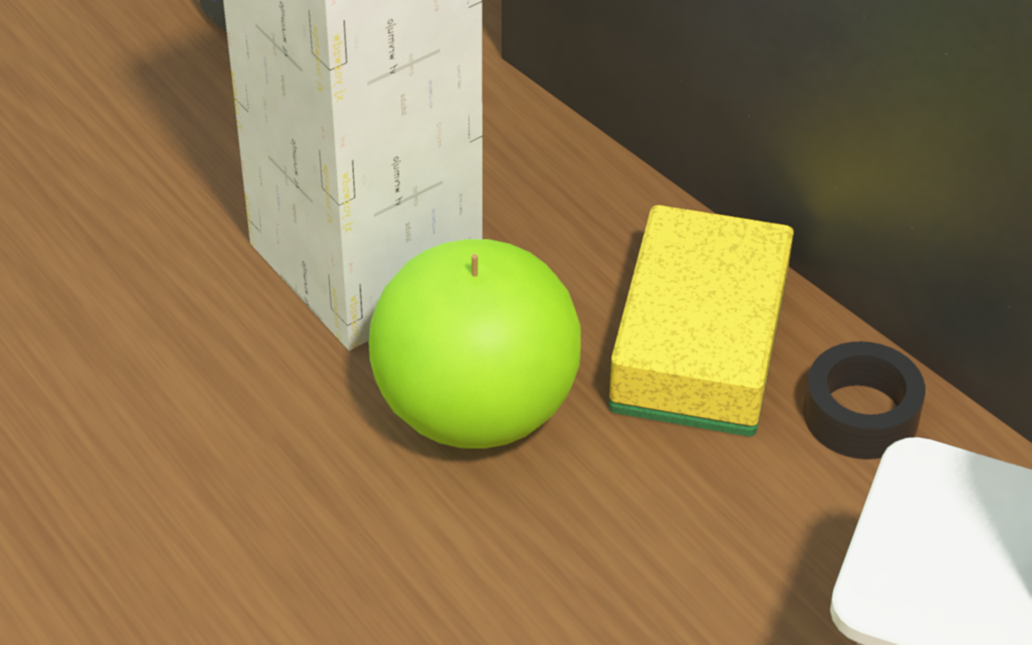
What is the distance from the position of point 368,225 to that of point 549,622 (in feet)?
0.57

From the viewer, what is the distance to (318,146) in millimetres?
861

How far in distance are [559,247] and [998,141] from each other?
0.22 m

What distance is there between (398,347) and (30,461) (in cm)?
16.1

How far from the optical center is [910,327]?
924 millimetres

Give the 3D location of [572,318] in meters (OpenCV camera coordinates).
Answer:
(0.022, -0.001, 0.870)

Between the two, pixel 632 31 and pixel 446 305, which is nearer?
pixel 446 305

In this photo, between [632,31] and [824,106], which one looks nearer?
[824,106]

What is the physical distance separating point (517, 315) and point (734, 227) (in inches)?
5.28

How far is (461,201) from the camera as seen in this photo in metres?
0.92

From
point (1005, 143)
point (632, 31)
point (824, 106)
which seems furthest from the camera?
point (632, 31)

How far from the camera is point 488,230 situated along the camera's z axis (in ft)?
3.22

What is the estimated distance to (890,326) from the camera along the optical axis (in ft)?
3.06

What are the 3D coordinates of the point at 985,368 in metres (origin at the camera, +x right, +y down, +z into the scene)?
(0.190, 0.018, 0.900)

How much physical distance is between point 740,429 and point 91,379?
268mm

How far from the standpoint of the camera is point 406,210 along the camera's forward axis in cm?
89.8

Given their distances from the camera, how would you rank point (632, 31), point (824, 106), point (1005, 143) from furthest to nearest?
point (632, 31), point (824, 106), point (1005, 143)

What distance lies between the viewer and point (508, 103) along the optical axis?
104.0cm

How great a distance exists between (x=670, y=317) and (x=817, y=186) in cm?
8.6

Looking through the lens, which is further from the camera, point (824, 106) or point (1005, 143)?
point (824, 106)

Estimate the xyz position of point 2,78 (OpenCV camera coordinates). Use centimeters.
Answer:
(-24.2, -11.5, 104.9)

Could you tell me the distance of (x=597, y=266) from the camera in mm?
968

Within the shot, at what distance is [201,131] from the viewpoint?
1.02 metres
